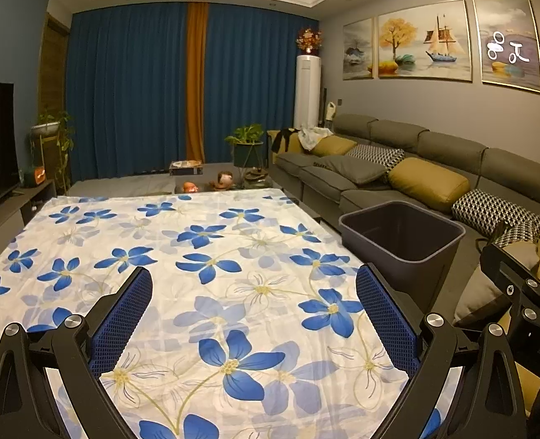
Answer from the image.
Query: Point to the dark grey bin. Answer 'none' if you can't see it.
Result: (403, 240)
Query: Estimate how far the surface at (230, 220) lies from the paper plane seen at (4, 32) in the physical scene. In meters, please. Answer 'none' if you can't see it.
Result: none
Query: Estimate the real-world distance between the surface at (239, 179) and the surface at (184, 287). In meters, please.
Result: 1.157 m
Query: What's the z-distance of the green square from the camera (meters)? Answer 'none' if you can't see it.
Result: none
